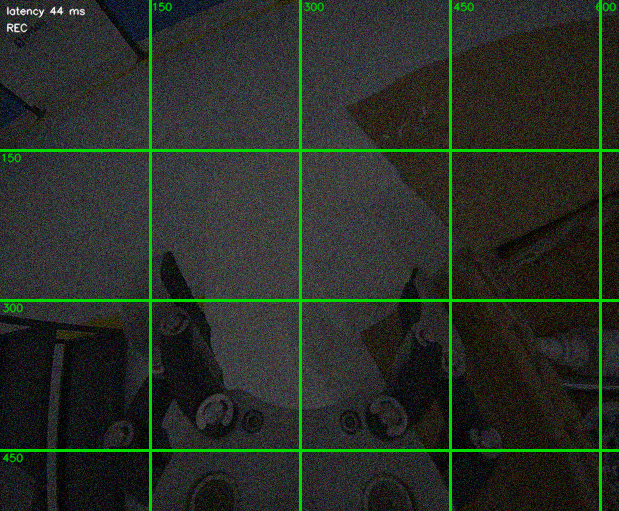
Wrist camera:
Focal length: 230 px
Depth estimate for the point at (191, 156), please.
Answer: about 4.5 ft
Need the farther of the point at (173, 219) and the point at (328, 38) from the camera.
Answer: the point at (328, 38)
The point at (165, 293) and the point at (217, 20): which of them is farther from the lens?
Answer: the point at (217, 20)
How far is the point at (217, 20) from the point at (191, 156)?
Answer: about 5.3 ft
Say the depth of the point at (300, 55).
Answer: about 4.9 ft
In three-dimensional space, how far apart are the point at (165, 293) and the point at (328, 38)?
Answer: about 6.8 ft
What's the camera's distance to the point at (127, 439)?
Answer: about 0.2 ft
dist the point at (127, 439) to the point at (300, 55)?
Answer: about 6.6 ft
